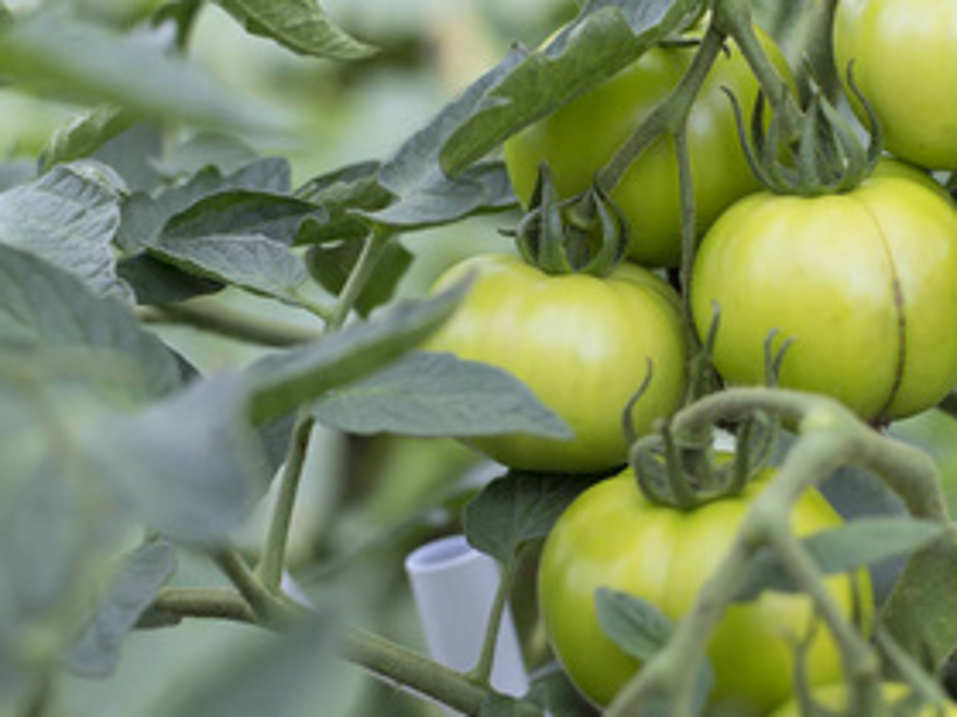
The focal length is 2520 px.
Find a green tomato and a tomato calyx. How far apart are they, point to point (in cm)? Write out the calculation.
Green tomato: pixel (674, 584), depth ≈ 49.3 cm
Tomato calyx: pixel (811, 149), depth ≈ 53.1 cm
Gap across the image ≈ 9.3 cm
Depth gap = 53.1 - 49.3 = 3.8 cm
Straight-line distance = √(gap across the image² + depth gap²) = √(9.3² + 3.8²) = 10.0 cm
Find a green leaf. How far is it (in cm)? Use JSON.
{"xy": [588, 42], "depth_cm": 51.0}
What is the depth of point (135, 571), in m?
0.487
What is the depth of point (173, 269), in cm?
58.0
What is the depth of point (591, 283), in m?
0.541
